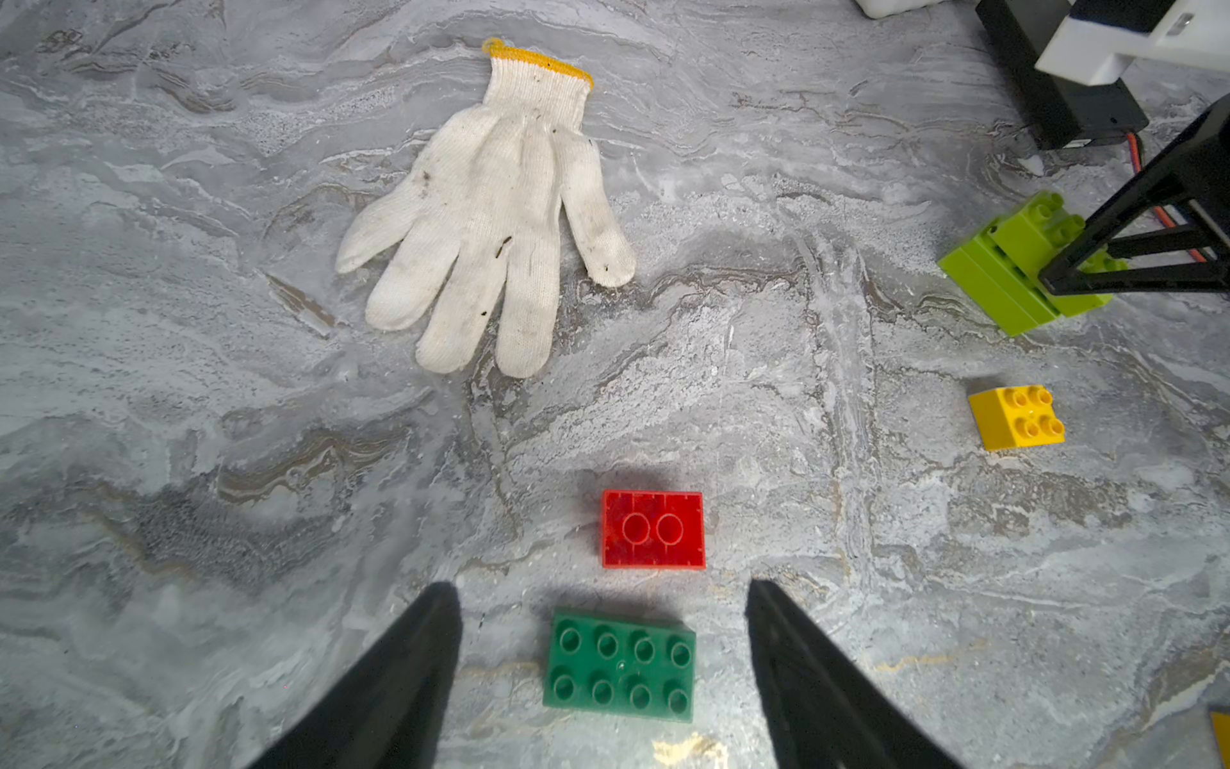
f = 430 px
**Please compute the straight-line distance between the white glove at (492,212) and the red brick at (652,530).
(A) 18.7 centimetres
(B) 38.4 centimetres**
A

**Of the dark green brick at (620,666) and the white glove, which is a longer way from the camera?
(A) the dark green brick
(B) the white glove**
B

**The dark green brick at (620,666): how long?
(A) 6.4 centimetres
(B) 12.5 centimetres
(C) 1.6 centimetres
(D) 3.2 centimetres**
A

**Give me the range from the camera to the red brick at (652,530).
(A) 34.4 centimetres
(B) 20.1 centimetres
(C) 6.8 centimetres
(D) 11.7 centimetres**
B

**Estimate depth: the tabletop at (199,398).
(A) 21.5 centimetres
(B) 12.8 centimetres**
A

